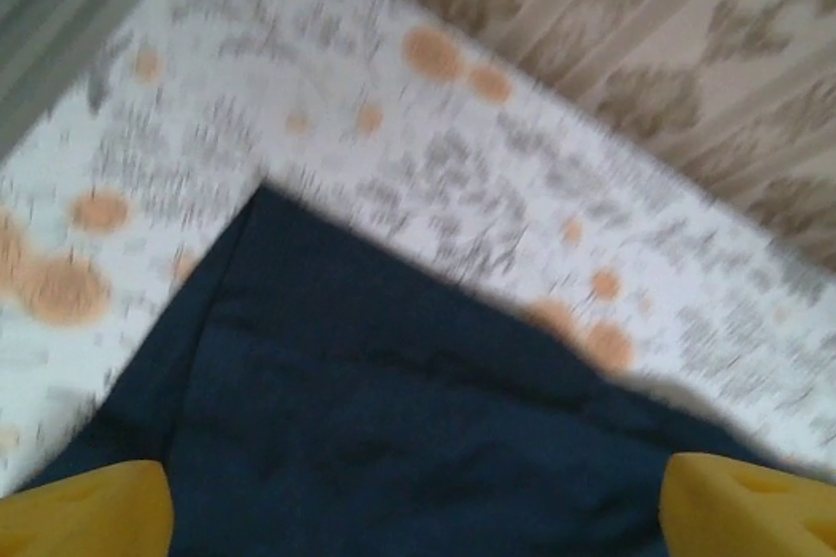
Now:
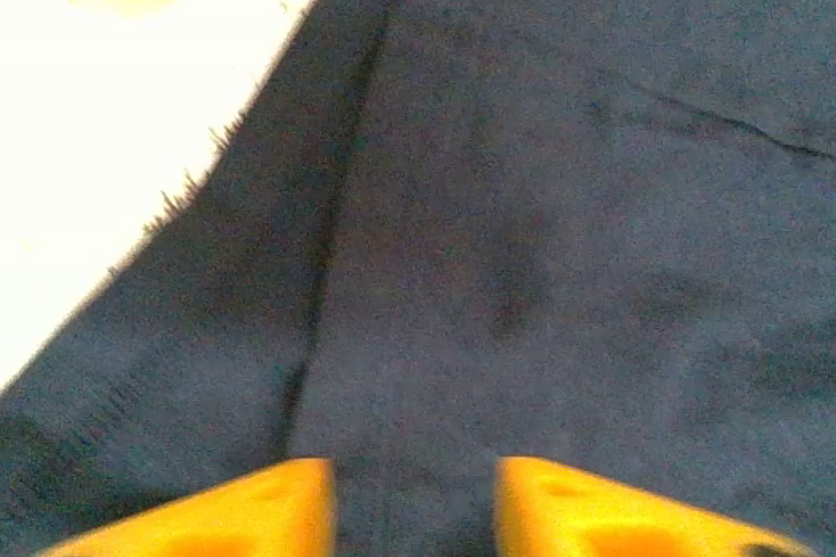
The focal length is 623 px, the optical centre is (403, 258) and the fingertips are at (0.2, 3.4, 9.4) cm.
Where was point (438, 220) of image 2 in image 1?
[234, 417]
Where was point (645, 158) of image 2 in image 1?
[348, 378]
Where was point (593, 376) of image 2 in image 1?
[319, 497]
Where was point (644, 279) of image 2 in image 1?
[349, 443]
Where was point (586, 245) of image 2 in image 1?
[318, 425]
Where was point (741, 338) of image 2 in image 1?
[407, 473]
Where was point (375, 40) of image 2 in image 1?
[199, 327]
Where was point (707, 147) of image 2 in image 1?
[382, 371]
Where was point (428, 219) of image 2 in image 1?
[228, 417]
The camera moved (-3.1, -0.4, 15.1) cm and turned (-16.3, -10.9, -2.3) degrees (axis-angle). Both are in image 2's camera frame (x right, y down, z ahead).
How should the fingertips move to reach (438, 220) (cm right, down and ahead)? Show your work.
In image 1: (234, 417)
Lens distortion: small
Without the rotation = (234, 417) rotated by (16.3, 10.9, 2.3) degrees = (358, 230)
Disparity in x = 358 - 438 = -80 px
Pixels from centre = 358 - 403 = -45 px
Depth = (focal length × move right - pixels from centre × move ahead) / disparity = (623 × (-3.1) - (-45) × 15.1) / (-80) = (-1931.3 - (-679.5)) / (-80) = -1251.8 / (-80) = 15.6 cm
Right of the camera = (x - centre x) × depth / focal length = (438 - 403) × 15.6 / 623 = 0.9 cm
Down from the camera = (y - centre y) × depth / focal length = (220 - 258) × 15.6 / 623 = -1.0 cm
Offset = (right, down, depth) - fingertips = (0.9, -1.0, 15.6) - (0.2, 3.4, 9.4) = (0.7, -4.4, 6.2) cm
Between the fingers? no
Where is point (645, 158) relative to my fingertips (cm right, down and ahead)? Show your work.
In image 1: (348, 378)
Lens distortion: small
Without the rotation = (348, 378) rotated by (16.3, 10.9, 2.3) degrees = (466, 199)
Disparity in x = 466 - 645 = -179 px
Pixels from centre = 466 - 403 = 63 px
Depth = (focal length × move right - pixels from centre × move ahead) / disparity = (623 × (-3.1) - 63 × 15.1) / (-179) = (-1931.3 - 951.3) / (-179) = -2882.6 / (-179) = 16.1 cm
Right of the camera = (x - centre x) × depth / focal length = (645 - 403) × 16.1 / 623 = 6.3 cm
Down from the camera = (y - centre y) × depth / focal length = (158 - 258) × 16.1 / 623 = -2.6 cm
Offset = (right, down, depth) - fingertips = (6.3, -2.6, 16.1) - (0.2, 3.4, 9.4) = (6.1, -6.0, 6.7) cm
Between the fingers? no
